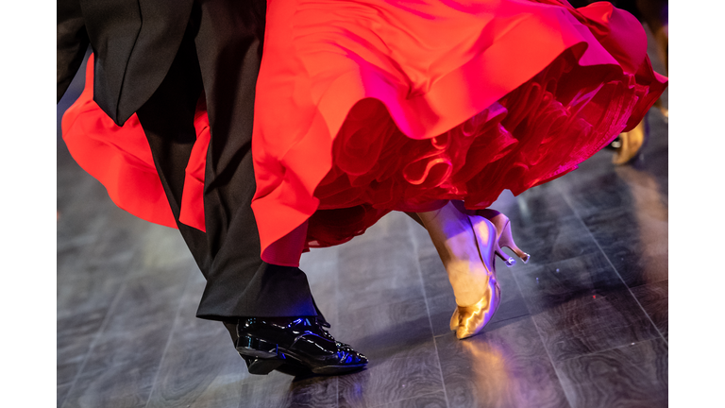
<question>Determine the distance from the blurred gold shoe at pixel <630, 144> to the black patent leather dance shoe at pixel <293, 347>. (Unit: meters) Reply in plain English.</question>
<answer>Straight-line distance, the blurred gold shoe at pixel <630, 144> to the black patent leather dance shoe at pixel <293, 347>: 1.17 m.</answer>
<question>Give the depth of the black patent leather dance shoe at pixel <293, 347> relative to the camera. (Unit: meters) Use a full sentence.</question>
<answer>The black patent leather dance shoe at pixel <293, 347> lies at roughly 1.90 m from the camera.</answer>
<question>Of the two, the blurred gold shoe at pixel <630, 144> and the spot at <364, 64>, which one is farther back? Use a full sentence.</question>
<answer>Out of the blurred gold shoe at pixel <630, 144> and the spot at <364, 64>, the one further from the camera is the blurred gold shoe at pixel <630, 144>.</answer>
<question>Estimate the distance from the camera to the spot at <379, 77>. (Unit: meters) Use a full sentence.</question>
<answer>The spot at <379, 77> sits 1.68 m from the camera.</answer>
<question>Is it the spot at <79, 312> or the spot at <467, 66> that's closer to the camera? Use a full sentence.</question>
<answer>For the spot at <79, 312> versus the spot at <467, 66>, closer to the camera is the spot at <467, 66>.</answer>
